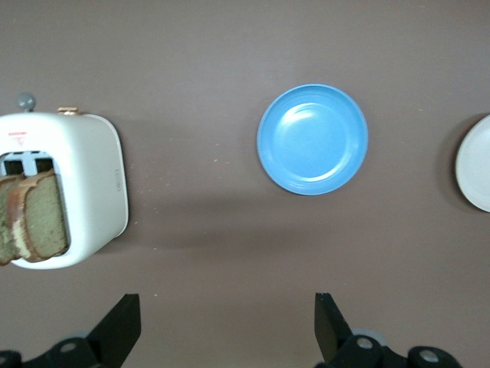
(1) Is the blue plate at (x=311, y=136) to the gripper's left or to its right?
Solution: Should be right.
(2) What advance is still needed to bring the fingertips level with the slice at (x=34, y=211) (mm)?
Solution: 197 mm ahead.
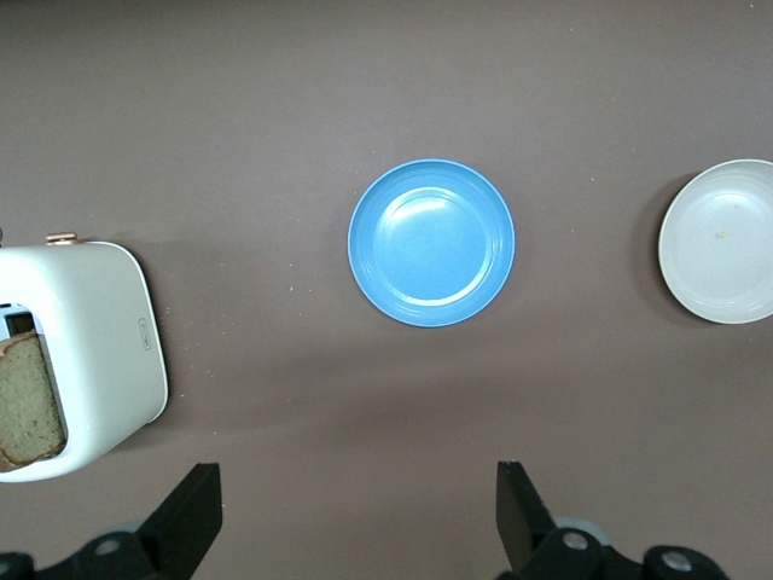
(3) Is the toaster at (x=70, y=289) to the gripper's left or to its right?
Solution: Should be left.
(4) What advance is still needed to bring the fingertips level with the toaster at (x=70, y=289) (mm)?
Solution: 279 mm ahead.
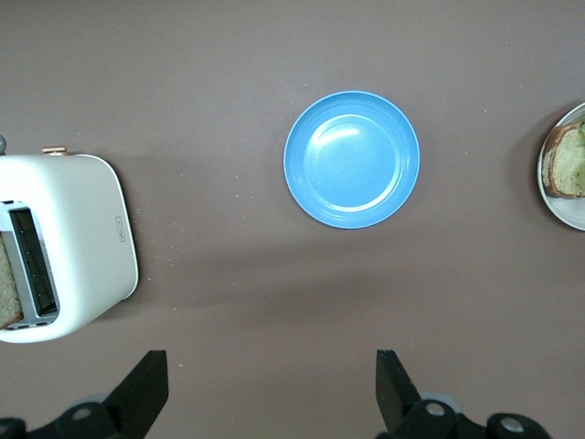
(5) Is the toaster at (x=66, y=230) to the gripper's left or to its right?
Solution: Should be left.
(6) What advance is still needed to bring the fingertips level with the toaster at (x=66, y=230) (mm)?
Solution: 244 mm ahead.
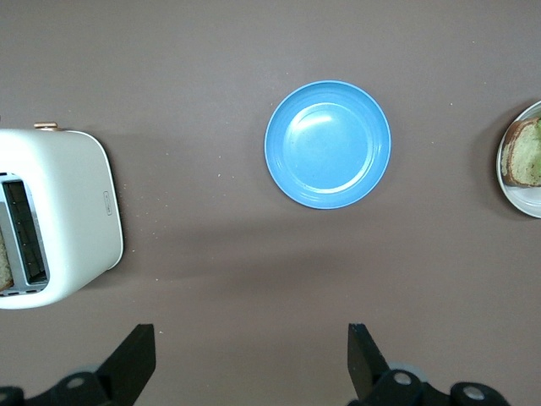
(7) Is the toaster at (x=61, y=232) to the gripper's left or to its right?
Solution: Should be left.
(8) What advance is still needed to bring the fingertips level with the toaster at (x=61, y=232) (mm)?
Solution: 232 mm ahead.
